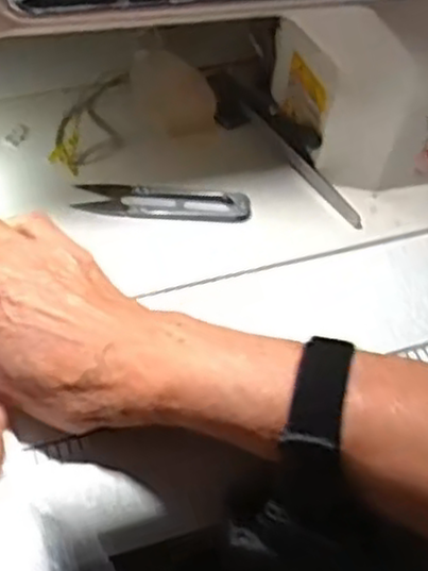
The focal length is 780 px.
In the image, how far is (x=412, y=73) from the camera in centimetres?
40.5

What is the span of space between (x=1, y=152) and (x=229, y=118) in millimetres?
145

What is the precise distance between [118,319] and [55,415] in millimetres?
48

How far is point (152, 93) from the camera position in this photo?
0.490 m

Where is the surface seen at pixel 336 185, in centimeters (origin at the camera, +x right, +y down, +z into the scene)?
(7.2, -5.9, 46.9)

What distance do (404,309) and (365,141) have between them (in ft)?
0.314

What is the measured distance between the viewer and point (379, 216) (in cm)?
45.9

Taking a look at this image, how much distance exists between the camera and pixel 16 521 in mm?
320

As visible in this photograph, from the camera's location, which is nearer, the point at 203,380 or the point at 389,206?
the point at 203,380

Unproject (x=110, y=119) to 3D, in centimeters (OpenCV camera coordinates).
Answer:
(-6.5, -10.5, 49.0)

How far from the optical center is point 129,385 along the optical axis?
1.071 ft

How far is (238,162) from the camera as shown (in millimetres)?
480

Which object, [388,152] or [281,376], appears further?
[388,152]

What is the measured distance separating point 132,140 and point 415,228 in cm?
17.7

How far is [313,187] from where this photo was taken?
0.461 m

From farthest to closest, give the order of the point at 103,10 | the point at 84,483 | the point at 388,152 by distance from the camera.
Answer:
the point at 388,152 → the point at 84,483 → the point at 103,10

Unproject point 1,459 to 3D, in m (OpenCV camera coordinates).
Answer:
(-0.088, 0.072, 0.327)

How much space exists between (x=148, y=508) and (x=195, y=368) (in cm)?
7.2

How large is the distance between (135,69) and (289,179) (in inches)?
5.06

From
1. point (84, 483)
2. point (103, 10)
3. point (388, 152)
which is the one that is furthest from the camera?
point (388, 152)

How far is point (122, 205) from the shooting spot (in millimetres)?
442

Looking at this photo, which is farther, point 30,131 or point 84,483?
point 30,131

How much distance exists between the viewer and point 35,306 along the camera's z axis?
33.9 centimetres
